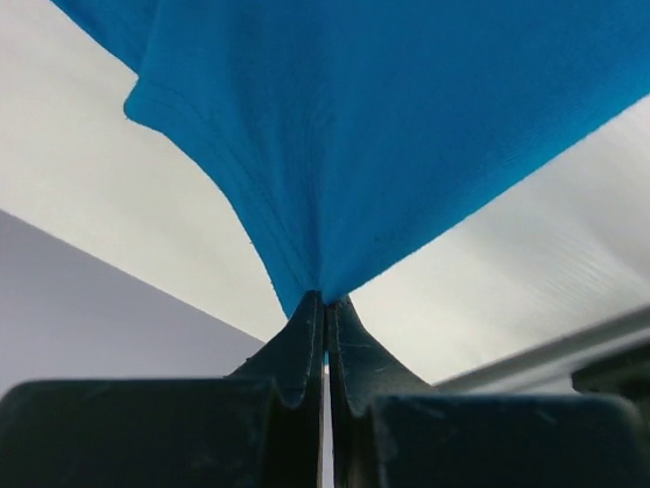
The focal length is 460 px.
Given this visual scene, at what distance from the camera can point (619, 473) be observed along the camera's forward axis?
0.097 ft

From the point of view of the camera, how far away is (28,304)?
1.149 ft

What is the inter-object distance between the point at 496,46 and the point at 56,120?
22.4cm

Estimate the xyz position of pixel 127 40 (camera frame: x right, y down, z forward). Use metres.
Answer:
(-0.081, -0.084, 0.185)

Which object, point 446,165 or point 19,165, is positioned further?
point 19,165

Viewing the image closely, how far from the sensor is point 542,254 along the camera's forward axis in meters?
0.225

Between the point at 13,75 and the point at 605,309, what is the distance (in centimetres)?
32.9

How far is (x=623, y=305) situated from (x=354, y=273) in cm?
18.0

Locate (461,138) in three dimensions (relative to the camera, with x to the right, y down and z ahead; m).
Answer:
(0.039, -0.030, 0.129)

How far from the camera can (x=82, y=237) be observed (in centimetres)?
32.2

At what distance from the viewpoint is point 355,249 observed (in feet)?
0.456

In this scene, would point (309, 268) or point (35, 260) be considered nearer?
point (309, 268)

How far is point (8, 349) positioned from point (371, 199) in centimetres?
32.6

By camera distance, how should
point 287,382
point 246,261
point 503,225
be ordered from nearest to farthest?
1. point 287,382
2. point 503,225
3. point 246,261

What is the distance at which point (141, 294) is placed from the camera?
1.185 feet

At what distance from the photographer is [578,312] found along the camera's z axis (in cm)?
25.1

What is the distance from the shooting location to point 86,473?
0.030 metres
